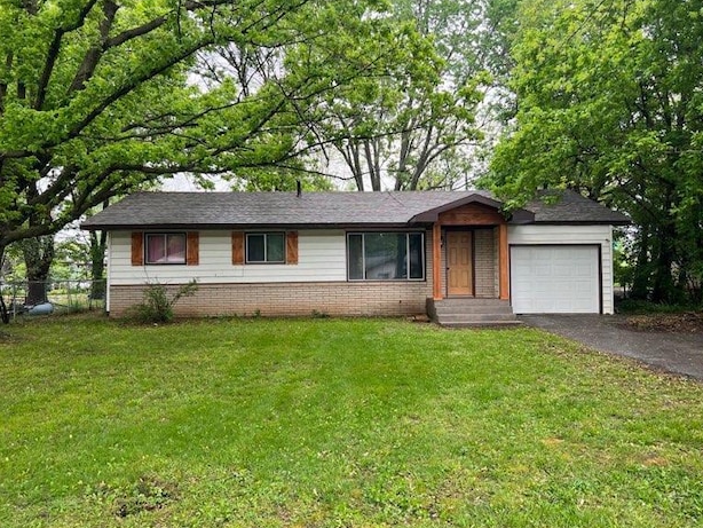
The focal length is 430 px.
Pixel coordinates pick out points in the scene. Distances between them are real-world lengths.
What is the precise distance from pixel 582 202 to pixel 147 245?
1300cm

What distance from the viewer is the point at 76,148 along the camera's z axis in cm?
786

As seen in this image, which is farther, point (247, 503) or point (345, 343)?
point (345, 343)

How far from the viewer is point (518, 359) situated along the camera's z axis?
678 centimetres

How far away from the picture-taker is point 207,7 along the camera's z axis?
682cm

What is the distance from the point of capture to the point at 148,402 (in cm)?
486

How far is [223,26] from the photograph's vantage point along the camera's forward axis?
6.60 meters

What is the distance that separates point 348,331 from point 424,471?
248 inches

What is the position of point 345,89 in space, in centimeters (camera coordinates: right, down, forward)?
(-13, -349, 860)

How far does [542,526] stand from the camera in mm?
2506

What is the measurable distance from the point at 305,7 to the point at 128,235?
7763 millimetres

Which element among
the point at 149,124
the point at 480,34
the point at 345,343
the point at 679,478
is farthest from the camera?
the point at 480,34

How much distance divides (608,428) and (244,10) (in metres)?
7.35

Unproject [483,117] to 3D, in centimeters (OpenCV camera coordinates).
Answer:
(669, -740, 2166)

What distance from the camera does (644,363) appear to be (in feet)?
21.2

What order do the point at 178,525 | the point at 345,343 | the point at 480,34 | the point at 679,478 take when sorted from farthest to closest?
the point at 480,34, the point at 345,343, the point at 679,478, the point at 178,525

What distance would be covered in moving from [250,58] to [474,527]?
30.1 feet

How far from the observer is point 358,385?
5.41m

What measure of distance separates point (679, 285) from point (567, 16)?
864 cm

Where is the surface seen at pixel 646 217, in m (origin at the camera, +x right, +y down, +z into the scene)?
(9.34, -1.48, 13.52)

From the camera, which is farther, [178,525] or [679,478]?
[679,478]

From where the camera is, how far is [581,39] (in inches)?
474

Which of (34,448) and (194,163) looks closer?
(34,448)
